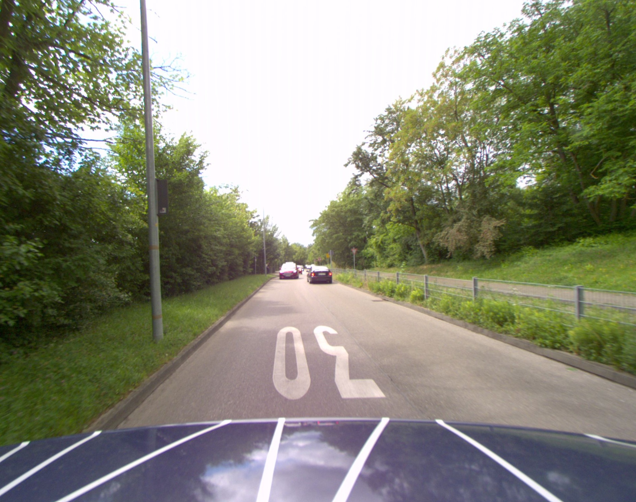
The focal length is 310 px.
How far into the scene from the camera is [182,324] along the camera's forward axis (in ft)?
21.7

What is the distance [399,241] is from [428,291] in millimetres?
22576

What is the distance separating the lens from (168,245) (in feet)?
36.0

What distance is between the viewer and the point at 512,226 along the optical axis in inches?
926

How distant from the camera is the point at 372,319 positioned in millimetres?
9023

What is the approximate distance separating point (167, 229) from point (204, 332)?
5897 millimetres

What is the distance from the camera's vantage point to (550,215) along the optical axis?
20667mm

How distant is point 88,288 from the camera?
481 cm

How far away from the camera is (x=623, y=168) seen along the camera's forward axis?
1505cm

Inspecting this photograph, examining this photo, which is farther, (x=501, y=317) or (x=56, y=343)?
(x=501, y=317)

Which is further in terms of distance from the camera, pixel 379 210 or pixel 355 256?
pixel 355 256

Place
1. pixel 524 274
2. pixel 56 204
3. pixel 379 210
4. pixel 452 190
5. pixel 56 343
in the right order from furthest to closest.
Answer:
pixel 379 210
pixel 452 190
pixel 524 274
pixel 56 343
pixel 56 204

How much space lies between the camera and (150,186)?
5138 millimetres

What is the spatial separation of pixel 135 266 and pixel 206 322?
3.44 m

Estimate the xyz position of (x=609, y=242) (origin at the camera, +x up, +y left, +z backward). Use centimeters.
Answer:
(39, -1512, -1821)

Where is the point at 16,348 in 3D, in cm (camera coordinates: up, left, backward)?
(-150, 465, -412)

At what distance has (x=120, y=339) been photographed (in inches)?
209

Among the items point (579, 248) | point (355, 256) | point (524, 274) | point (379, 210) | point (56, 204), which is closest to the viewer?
point (56, 204)

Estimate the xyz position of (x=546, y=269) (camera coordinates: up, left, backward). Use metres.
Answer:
(-0.95, -10.95, -16.43)

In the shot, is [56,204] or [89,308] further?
[89,308]

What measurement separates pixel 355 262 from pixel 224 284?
26.6 metres

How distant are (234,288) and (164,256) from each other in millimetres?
5534

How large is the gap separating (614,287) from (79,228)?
1613cm
